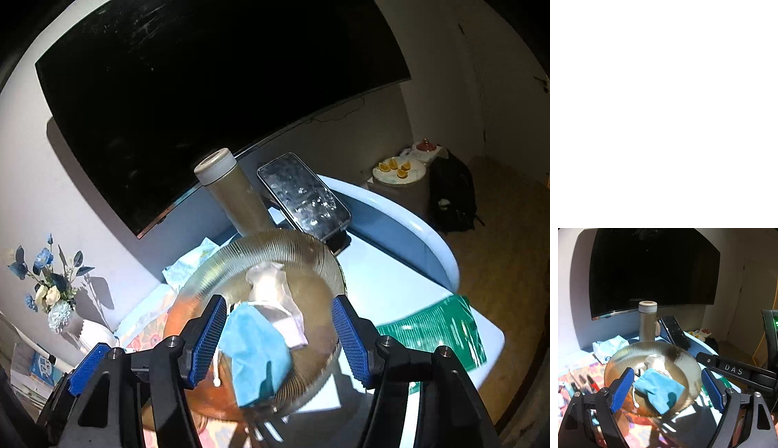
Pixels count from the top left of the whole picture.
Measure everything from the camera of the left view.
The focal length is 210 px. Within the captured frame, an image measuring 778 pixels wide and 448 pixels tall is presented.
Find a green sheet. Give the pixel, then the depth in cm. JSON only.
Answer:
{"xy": [440, 331], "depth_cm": 16.4}

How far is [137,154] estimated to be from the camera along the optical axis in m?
0.295

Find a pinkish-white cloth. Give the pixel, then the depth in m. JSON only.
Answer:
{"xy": [296, 331], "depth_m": 0.249}

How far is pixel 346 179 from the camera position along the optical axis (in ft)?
2.179

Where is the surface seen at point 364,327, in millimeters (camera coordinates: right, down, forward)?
(41, 39, 88)

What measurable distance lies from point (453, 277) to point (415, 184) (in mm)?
524

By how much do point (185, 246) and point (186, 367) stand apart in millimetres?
504

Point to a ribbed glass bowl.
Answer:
(275, 241)

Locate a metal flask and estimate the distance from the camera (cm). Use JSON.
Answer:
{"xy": [237, 193], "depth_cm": 33.9}

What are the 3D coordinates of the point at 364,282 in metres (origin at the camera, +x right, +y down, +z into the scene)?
(0.120, 0.052, 0.272)

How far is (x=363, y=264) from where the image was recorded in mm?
293

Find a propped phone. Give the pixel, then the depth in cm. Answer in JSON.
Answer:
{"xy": [306, 196], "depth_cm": 31.5}

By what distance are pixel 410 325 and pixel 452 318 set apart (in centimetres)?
5.4

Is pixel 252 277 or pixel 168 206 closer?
pixel 252 277

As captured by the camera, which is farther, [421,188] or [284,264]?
[421,188]

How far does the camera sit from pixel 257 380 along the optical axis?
0.201 m

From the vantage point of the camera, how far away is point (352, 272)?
29.1 centimetres

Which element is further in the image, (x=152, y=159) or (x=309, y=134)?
(x=309, y=134)

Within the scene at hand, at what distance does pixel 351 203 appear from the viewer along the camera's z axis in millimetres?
299

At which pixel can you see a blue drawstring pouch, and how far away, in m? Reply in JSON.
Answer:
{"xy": [258, 348], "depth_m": 0.227}

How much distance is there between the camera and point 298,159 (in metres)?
0.342

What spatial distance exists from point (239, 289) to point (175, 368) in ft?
0.993

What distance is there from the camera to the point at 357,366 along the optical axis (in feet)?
0.242
